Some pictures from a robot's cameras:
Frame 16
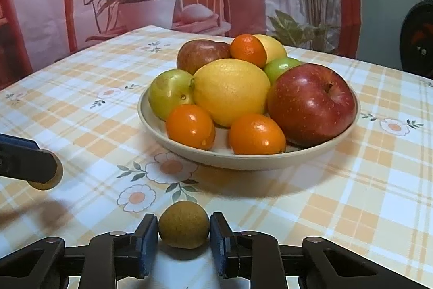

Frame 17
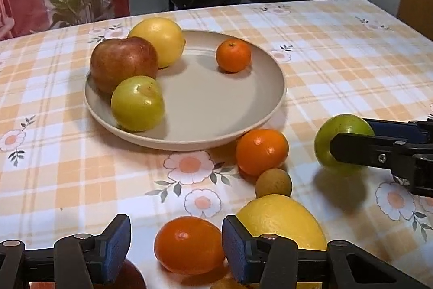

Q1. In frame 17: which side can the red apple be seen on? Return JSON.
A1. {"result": "left"}

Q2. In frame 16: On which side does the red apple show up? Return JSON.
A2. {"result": "right"}

